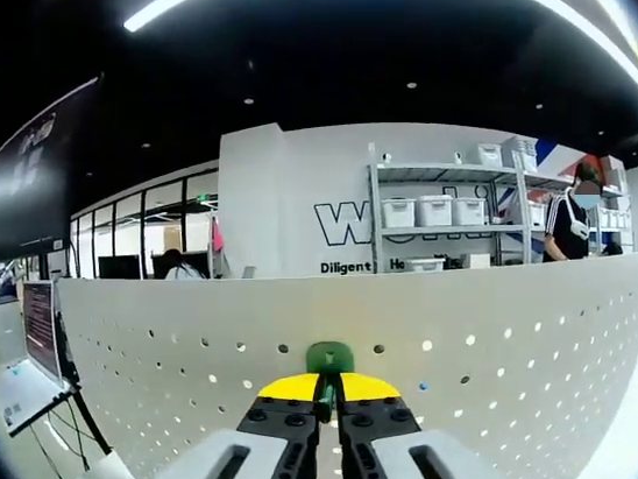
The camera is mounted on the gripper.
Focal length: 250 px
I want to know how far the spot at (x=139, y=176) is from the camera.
Roughly 10.9 feet from the viewpoint.
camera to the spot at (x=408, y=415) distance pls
Maybe 0.3 feet.
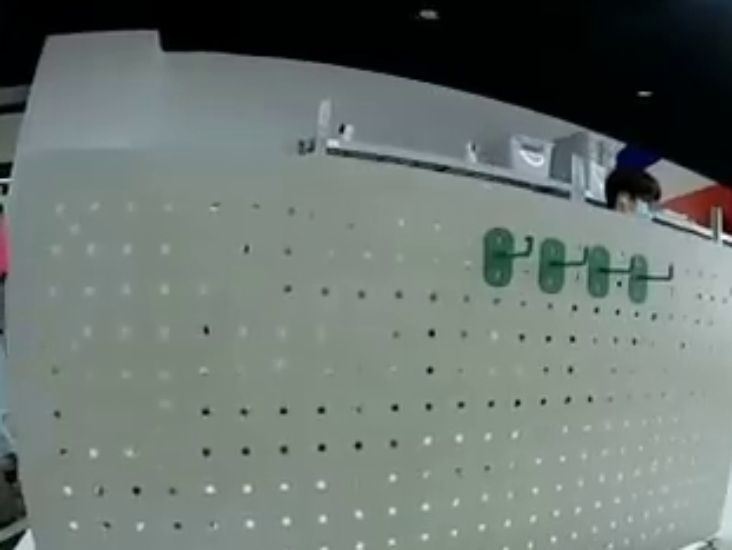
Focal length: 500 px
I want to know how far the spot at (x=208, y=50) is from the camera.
Roughly 9.1 feet from the viewpoint.
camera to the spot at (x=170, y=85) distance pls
Maybe 8.7 feet.
